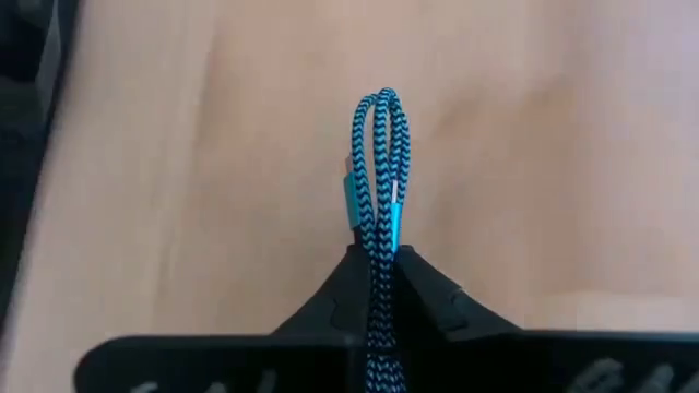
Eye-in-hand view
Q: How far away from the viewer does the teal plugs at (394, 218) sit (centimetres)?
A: I'd say 9.9 centimetres.
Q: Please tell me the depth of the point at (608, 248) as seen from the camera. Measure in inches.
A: 4.7 inches from the camera.
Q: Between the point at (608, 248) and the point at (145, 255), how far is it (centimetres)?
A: That's roughly 15.5 centimetres.
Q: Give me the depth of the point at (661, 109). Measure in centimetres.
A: 12.6 centimetres from the camera.
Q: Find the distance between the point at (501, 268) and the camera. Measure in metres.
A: I'd say 0.117 metres.
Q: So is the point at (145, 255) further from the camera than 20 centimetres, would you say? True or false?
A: false
